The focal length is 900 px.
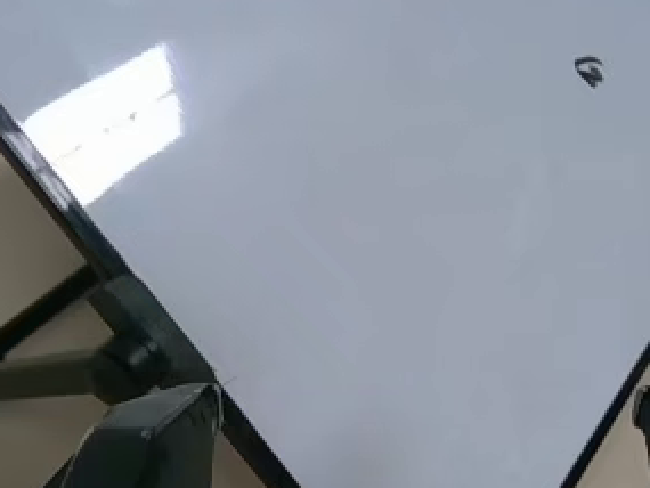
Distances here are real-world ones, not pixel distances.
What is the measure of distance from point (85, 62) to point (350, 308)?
8.2cm

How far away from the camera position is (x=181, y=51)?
0.214m

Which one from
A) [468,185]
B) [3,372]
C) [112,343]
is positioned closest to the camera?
[112,343]

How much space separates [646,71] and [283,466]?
21.3 cm

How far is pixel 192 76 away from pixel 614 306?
15.0 centimetres

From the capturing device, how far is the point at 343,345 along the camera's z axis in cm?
21.6

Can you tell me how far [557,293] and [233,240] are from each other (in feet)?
0.356

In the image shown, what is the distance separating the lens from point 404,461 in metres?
0.216

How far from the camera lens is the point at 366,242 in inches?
9.02

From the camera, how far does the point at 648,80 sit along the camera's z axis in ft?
1.074

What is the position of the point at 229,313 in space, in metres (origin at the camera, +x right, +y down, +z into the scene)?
(-0.021, 0.016, 0.200)

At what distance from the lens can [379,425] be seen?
0.215m

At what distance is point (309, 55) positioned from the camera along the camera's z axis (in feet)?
0.773

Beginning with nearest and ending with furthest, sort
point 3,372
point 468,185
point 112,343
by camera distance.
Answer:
point 112,343 < point 3,372 < point 468,185

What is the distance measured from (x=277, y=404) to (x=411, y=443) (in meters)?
0.039

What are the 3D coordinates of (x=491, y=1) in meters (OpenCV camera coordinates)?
(0.052, -0.075, 0.285)

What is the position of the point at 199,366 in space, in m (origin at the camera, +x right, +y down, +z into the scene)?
(-0.026, 0.026, 0.188)

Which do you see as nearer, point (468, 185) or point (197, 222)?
point (197, 222)

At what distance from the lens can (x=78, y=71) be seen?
197 mm

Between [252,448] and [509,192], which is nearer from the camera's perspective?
[252,448]

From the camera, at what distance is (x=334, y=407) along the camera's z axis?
0.209 meters

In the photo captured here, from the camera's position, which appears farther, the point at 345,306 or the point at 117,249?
the point at 345,306
